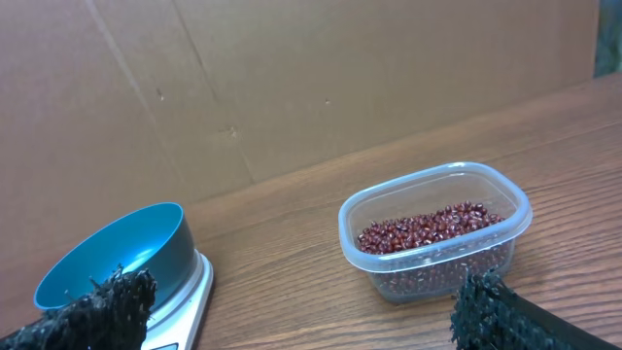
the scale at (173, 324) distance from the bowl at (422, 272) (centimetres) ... 26
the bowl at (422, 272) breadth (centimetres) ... 15
